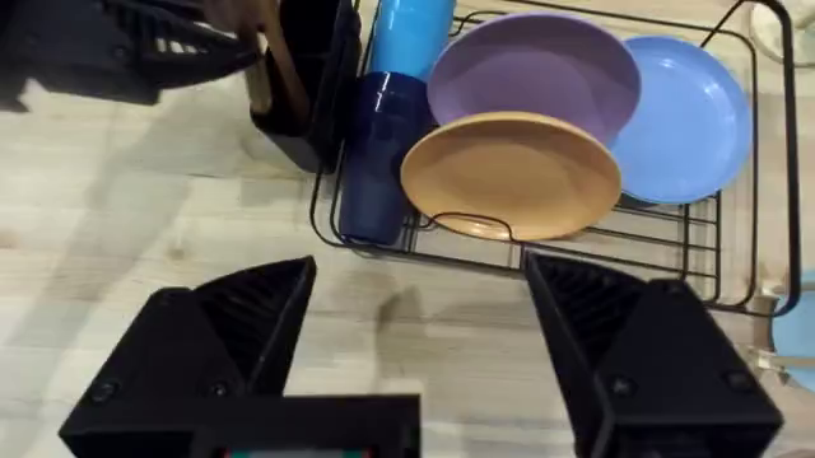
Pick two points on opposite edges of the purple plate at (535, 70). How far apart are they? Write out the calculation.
True span ≈ 16.1 cm
Edge pixels: (437, 61), (639, 86)
Span in pixels = √((639 - 437)² + (86 - 61)²) = 204 px
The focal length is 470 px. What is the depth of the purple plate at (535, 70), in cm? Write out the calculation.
Depth = focal length × true span / span in pixels = 470 × 16.1 / 204 = 37.1 cm
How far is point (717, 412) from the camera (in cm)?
10.4
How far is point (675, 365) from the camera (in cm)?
11.6
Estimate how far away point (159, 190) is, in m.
0.482
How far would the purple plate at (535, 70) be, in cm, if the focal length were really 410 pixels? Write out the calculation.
Depth = focal length × true span / span in pixels = 410 × 16.1 / 204 = 32.4 cm
